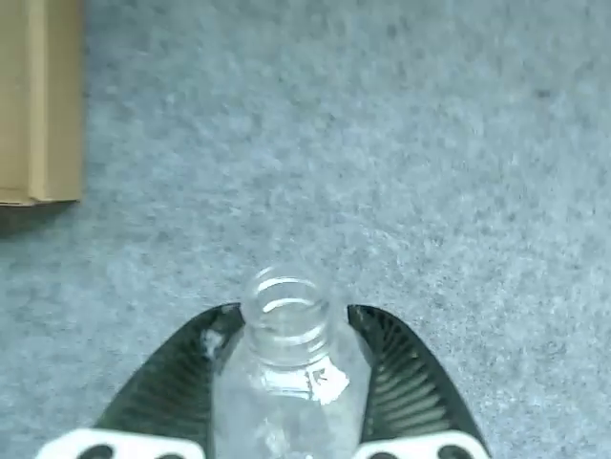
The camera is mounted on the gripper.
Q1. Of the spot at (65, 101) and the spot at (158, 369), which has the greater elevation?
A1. The spot at (158, 369) is higher.

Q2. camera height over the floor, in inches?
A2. The camera is at 8.8 inches.

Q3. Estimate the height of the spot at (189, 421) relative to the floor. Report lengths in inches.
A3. It's 5.7 inches up.

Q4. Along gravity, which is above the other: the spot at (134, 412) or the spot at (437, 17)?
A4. It's the spot at (134, 412).

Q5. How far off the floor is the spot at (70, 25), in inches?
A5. Its height is 0.7 inches.

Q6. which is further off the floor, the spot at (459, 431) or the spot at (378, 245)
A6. The spot at (459, 431) is higher.

